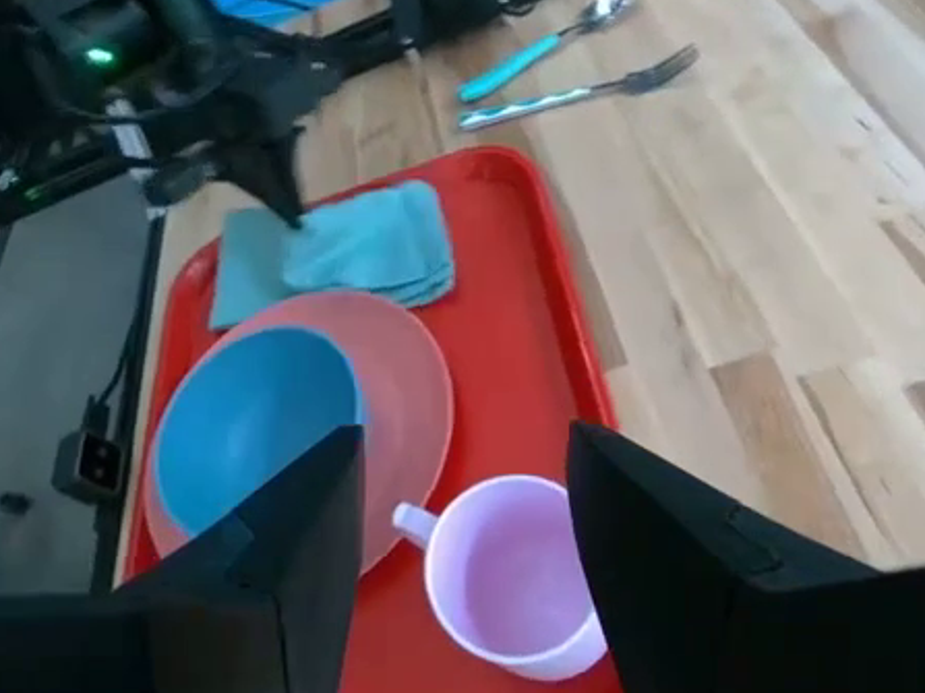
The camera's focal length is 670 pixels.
**Question:** Estimate the distance between the camera and the cup.
**Answer:** approximately 14.3 inches

**Question:** how far should the hand go to the side and up or down to be in front of the cup
**Answer:** 1.8 inches right and 7.7 inches down

